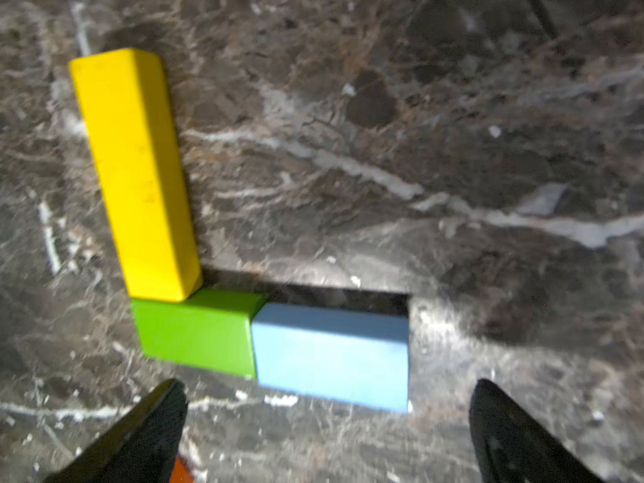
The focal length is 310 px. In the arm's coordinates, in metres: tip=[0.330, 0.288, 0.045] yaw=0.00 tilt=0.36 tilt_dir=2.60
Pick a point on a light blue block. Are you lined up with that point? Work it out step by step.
Light blue block: at (327, 353)
Spot straight below the gripper: (340, 354)
Error right in the image ≈ -0.005 m
Error up in the image ≈ -0.001 m
Image right, in the arm's axes = (cos(yaw), sin(yaw)) = (cos(0.00), sin(0.00)) = (1.000, 0.000)
Image up, in the arm's axes = (-sin(yaw), cos(yaw)) = (0.000, 1.000)
Move = error right × image right + error up × image up = -0.005 × (1.000, 0.000) + (-0.001) × (0.000, 1.000) = (-0.005, -0.001) m
Target = tip + move = (0.330, 0.288) + (-0.005, -0.001) = (0.325, 0.287) m
Distance to move = √((-0.005)² + (-0.001)²) = 0.005 m
Lined up (within 0.02 m)? 0.005 < 0.02, so yes
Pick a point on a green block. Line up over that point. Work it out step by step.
Green block: at (194, 332)
Spot straight below the gripper: (340, 354)
Error right in the image ≈ -0.063 m
Error up in the image ≈ -0.005 m (measured in the arm's xy plane; from this camera angle, the point appears above the landing spot)
Image right, in the arm's axes = (cos(yaw), sin(yaw)) = (cos(0.00), sin(0.00)) = (1.000, 0.000)
Image up, in the arm's axes = (-sin(yaw), cos(yaw)) = (0.000, 1.000)
Move = error right × image right + error up × image up = -0.063 × (1.000, 0.000) + (-0.005) × (0.000, 1.000) = (-0.063, -0.005) m
Target = tip + move = (0.330, 0.288) + (-0.063, -0.005) = (0.267, 0.283) m
Distance to move = √((-0.063)² + (-0.005)²) = 0.063 m
Lined up before the move (within 0.02 m)? 0.063 ≥ 0.02, so no
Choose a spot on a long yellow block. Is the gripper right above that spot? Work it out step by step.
Long yellow block: at (121, 89)
Spot straight below the gripper: (340, 354)
Error right in the image ≈ -0.080 m
Error up in the image ≈ 0.085 m
Image right, in the arm's axes = (cos(yaw), sin(yaw)) = (cos(0.00), sin(0.00)) = (1.000, 0.000)
Image up, in the arm's axes = (-sin(yaw), cos(yaw)) = (0.000, 1.000)
Move = error right × image right + error up × image up = -0.080 × (1.000, 0.000) + 0.085 × (0.000, 1.000) = (-0.080, 0.085) m
Target = tip + move = (0.330, 0.288) + (-0.080, 0.085) = (0.250, 0.373) m
Distance to move = √((-0.080)² + 0.085²) = 0.117 m
Lined up (within 0.02 m)? 0.117 ≥ 0.02, so no
